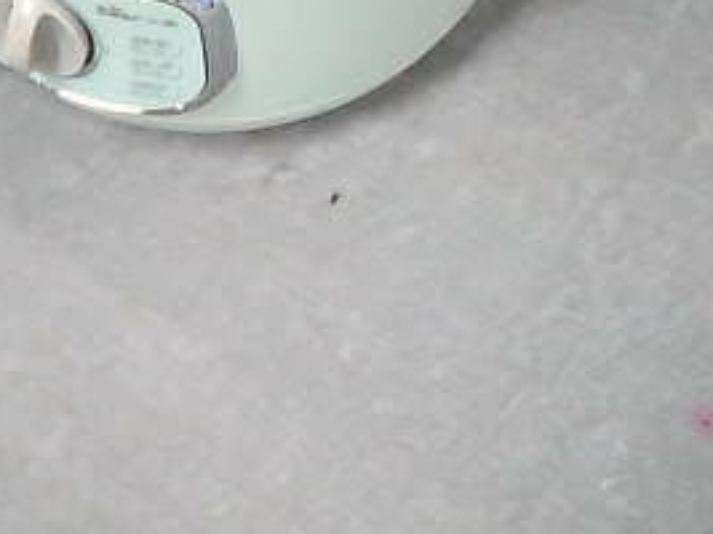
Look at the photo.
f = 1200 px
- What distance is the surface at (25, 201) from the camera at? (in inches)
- 18 inches
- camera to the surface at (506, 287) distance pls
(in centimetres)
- 47 centimetres
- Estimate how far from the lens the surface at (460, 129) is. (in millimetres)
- 496 millimetres
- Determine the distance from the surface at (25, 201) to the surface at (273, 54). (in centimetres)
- 12 centimetres
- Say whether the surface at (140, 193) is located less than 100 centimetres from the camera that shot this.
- yep
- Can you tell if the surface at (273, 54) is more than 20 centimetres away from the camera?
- yep
